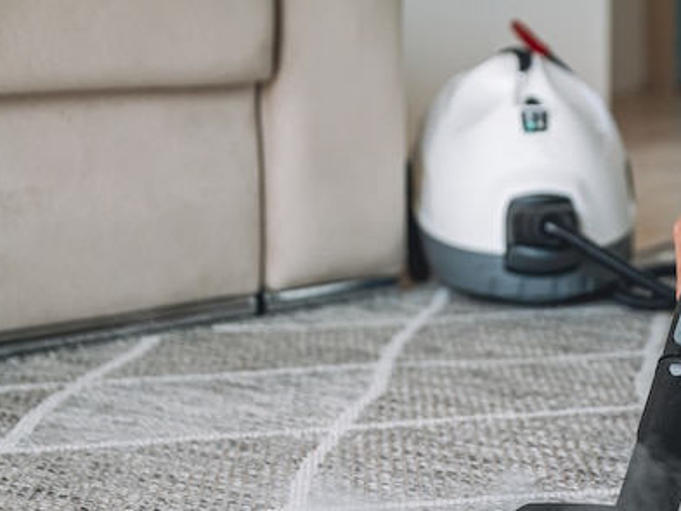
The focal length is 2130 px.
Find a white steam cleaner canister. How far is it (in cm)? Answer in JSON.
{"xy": [518, 179], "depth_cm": 258.7}
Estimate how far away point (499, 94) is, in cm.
265.1
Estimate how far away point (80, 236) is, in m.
2.375
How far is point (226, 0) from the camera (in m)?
2.419
